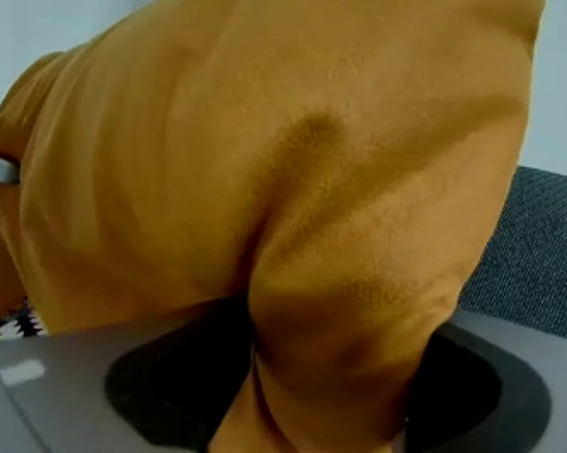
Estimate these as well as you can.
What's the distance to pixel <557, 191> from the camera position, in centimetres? around 12.4 centimetres
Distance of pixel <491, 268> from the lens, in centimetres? around 14.7 centimetres
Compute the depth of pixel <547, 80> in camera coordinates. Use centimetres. around 11.2 centimetres
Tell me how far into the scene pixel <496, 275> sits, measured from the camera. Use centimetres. around 14.5 centimetres
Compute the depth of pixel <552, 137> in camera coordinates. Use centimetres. around 12.9 centimetres
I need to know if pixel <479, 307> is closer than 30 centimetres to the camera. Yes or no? yes
